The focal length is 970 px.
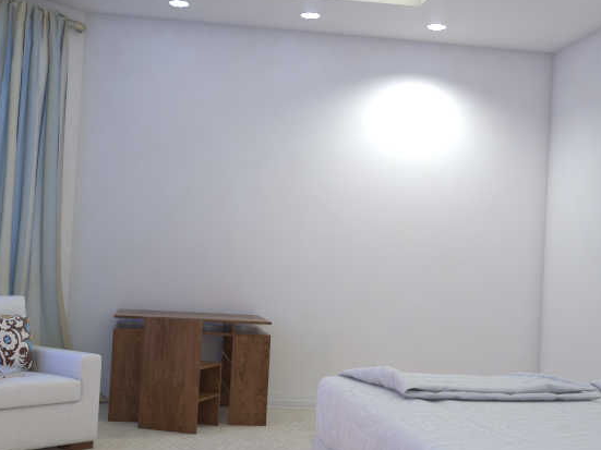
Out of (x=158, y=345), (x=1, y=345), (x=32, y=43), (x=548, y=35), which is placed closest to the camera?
(x=1, y=345)

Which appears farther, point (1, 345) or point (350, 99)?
point (350, 99)

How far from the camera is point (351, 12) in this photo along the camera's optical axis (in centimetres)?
593

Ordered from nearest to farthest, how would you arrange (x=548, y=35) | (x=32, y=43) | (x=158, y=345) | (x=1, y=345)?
(x=1, y=345)
(x=158, y=345)
(x=32, y=43)
(x=548, y=35)

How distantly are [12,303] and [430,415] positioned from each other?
2.75 m

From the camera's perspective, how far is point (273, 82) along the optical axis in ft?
21.0

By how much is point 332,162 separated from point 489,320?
152cm

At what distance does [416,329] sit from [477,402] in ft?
11.4

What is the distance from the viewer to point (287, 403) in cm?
633

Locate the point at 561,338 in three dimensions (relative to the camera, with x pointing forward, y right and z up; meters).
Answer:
(6.29, 1.70, -0.74)

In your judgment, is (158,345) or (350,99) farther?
(350,99)

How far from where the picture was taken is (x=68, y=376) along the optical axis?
459 centimetres

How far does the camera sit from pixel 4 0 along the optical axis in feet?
18.6

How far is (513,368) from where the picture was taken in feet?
21.6

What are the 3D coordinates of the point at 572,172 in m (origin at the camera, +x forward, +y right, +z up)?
(6.29, 1.76, 0.34)

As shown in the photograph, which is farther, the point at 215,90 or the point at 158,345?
the point at 215,90

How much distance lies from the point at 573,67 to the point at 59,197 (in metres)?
3.43

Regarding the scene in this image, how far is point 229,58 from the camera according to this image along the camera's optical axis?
20.9ft

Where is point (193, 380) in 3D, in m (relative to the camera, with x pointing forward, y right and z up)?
(5.18, -0.58, -0.84)

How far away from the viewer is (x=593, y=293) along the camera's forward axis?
5.87 m

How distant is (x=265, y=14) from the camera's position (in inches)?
239

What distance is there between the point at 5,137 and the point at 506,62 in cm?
335

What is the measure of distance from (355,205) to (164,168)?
129cm
